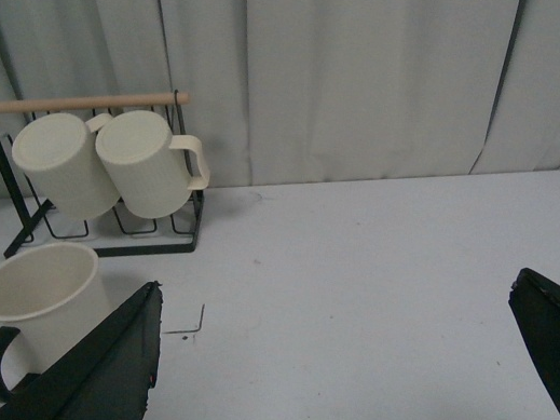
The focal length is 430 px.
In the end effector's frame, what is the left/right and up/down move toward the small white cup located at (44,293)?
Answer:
Left by 23.2 cm / down by 21.4 cm
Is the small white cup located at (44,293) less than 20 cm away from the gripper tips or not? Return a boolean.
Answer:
False
